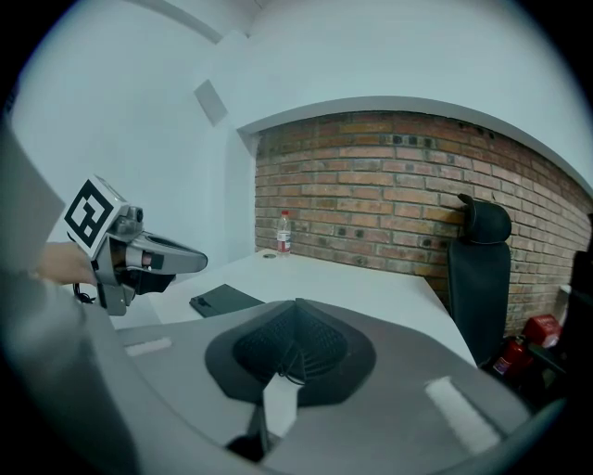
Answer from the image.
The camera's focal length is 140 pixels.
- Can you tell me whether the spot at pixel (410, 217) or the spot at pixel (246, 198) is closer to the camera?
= spot at pixel (410, 217)
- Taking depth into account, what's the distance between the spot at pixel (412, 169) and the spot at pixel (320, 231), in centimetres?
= 48
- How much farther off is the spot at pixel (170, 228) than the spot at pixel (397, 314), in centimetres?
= 24
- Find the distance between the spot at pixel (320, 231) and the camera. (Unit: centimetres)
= 65
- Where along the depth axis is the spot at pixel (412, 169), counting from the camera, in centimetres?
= 44
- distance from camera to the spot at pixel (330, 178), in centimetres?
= 60
